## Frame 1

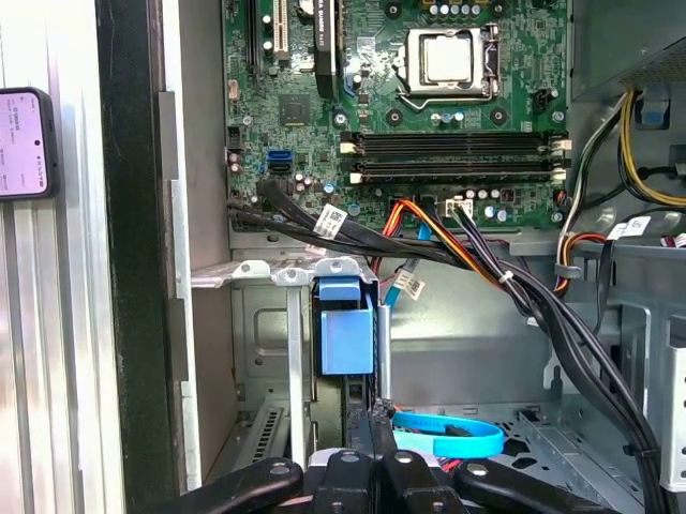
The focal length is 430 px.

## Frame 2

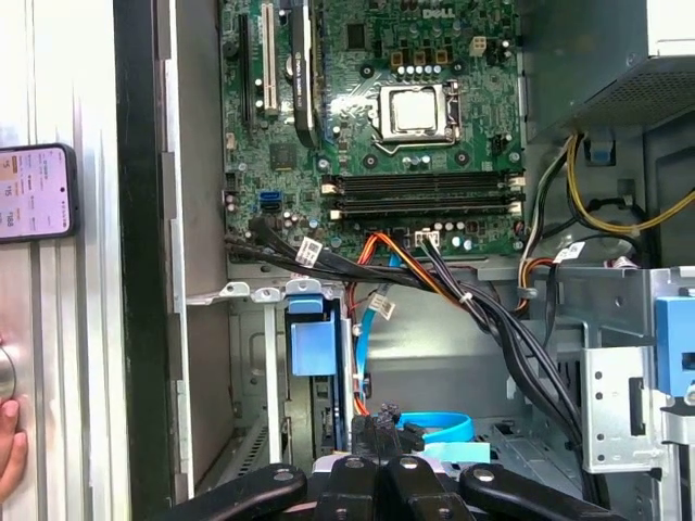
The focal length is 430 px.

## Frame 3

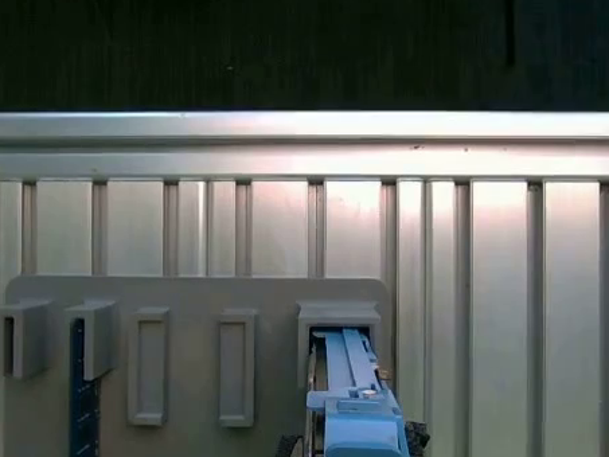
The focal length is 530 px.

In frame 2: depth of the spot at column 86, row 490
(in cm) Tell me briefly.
37.1 centimeters.
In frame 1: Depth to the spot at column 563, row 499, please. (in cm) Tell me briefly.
Roughly 9.6 centimeters.
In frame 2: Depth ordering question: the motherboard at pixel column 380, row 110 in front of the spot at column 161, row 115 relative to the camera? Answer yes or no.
No
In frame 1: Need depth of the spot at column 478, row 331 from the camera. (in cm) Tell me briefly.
Roughly 33.4 centimeters.
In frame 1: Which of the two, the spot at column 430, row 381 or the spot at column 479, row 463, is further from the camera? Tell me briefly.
It's the spot at column 430, row 381.
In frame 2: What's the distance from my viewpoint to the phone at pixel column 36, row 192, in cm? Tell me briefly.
Depth: 35.8 centimeters.
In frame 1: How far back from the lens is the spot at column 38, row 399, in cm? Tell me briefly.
33.3 centimeters from the camera.
